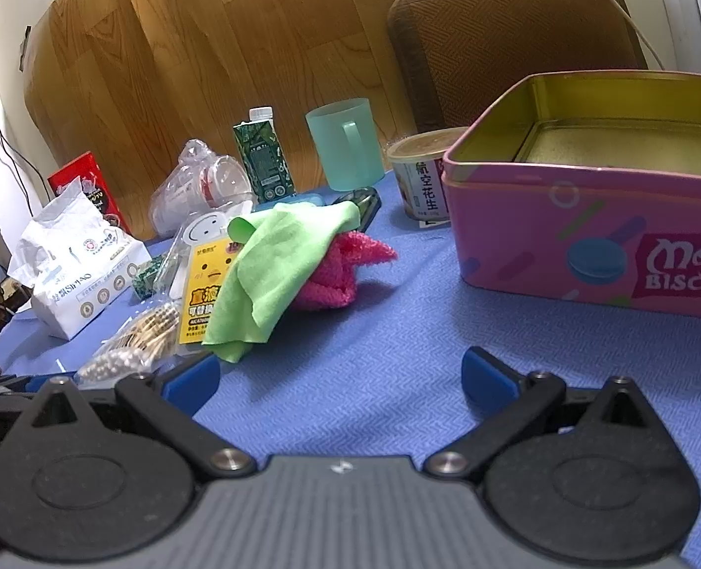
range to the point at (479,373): 0.117m
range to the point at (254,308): 0.175m
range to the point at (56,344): 0.307m
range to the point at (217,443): 0.062m
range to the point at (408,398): 0.146m
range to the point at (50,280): 0.305m
